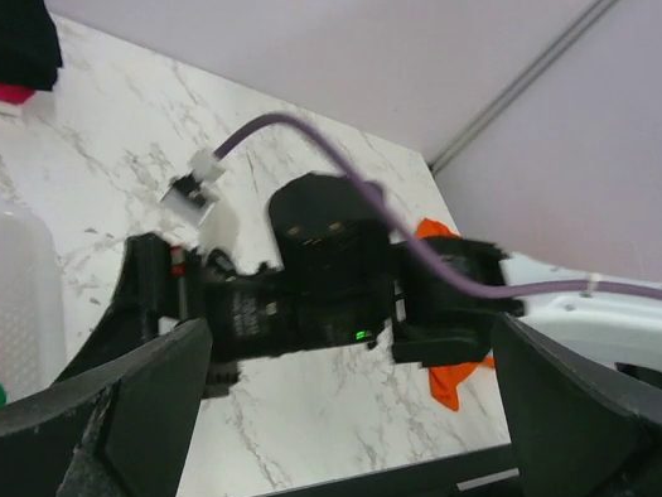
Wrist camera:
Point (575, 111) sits 98.9 centimeters from the camera.
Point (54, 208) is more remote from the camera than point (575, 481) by 47.0 centimeters.
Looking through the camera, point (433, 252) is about 31.7 centimeters away.
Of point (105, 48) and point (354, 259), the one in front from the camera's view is point (354, 259).
